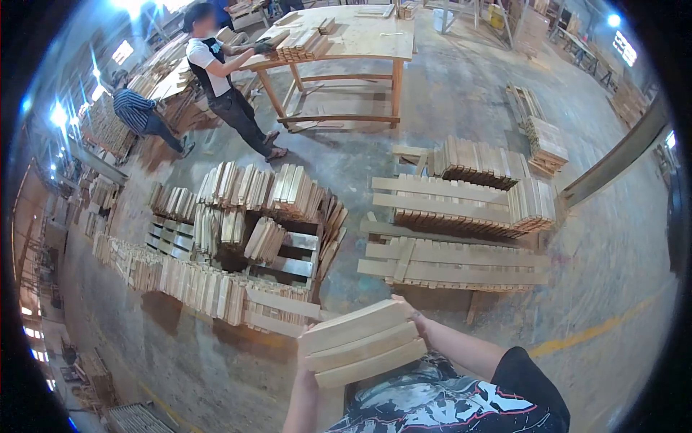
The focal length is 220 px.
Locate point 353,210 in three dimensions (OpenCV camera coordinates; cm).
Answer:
(6.0, -7.7, 162.1)

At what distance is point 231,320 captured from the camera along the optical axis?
1001 millimetres

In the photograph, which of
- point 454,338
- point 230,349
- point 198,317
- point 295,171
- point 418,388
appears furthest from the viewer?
point 198,317

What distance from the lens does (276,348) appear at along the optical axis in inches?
52.29

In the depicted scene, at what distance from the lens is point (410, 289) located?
4.503 ft

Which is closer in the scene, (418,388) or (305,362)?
(418,388)

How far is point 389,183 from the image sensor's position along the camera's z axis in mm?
1276

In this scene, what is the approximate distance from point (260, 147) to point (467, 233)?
1.65m

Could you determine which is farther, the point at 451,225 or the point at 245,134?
the point at 245,134

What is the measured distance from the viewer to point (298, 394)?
1.269 ft

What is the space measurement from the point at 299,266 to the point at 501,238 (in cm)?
140.7

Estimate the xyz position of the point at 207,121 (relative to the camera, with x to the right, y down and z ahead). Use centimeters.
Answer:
(-174.7, -126.0, 221.6)

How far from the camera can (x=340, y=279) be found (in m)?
1.48

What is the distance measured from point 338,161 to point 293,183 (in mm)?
618

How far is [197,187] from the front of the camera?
2.01 metres

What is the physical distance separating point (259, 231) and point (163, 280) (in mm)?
824

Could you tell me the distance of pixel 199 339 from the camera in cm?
147.9

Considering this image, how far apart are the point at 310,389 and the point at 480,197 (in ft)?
4.33

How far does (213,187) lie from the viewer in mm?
1282

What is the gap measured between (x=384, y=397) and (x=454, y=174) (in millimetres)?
1374

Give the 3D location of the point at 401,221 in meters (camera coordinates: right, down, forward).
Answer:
(0.364, 0.005, 1.393)

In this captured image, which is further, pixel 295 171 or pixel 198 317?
pixel 198 317

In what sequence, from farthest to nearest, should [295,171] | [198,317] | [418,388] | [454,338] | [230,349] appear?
1. [198,317]
2. [230,349]
3. [295,171]
4. [454,338]
5. [418,388]
